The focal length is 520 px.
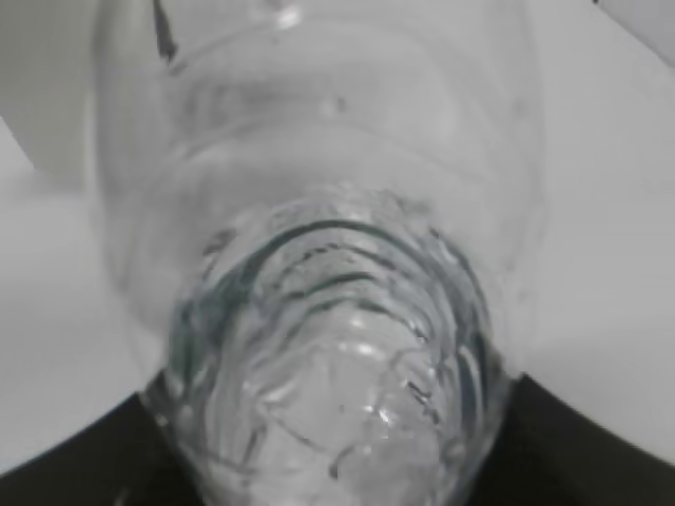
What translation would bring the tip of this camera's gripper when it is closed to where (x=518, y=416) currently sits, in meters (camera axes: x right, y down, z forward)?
(0.027, 0.001, -0.045)

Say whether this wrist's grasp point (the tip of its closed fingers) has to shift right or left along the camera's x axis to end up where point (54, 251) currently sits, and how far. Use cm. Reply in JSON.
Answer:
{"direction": "left", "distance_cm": 15.0}

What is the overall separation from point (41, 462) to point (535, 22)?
51.6 centimetres

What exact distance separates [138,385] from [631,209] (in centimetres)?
30.1

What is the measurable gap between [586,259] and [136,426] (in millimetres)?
282

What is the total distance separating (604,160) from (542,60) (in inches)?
4.91

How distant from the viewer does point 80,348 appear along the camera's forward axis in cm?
24.2

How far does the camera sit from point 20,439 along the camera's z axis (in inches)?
8.43

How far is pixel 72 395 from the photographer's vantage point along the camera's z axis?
227 millimetres

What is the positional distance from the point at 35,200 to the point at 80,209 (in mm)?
27

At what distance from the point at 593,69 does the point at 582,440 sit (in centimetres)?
43.8

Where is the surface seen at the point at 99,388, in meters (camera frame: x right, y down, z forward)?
(-0.106, 0.068, 0.230)

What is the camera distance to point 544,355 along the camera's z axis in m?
0.257

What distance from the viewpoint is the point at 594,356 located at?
25.9cm

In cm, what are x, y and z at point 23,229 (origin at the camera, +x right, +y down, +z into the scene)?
(-17.2, -0.3, 28.5)

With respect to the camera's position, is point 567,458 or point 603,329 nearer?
point 567,458

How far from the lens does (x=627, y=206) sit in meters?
0.330

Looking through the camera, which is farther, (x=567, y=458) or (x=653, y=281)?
(x=653, y=281)

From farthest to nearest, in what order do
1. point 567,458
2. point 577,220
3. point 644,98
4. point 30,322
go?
point 644,98, point 577,220, point 30,322, point 567,458

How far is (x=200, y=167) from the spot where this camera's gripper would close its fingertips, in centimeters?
20.0

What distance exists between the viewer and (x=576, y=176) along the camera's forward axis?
1.130ft

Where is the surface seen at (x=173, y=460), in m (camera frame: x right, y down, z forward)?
(-0.023, 0.031, 0.072)

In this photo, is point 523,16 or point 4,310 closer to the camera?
point 4,310

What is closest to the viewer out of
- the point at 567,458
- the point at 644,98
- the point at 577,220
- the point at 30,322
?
the point at 567,458

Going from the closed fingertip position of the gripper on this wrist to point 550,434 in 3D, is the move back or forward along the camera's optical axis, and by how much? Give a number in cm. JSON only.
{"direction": "back", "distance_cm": 5.0}

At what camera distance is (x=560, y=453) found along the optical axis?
66mm

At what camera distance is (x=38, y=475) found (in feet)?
0.205
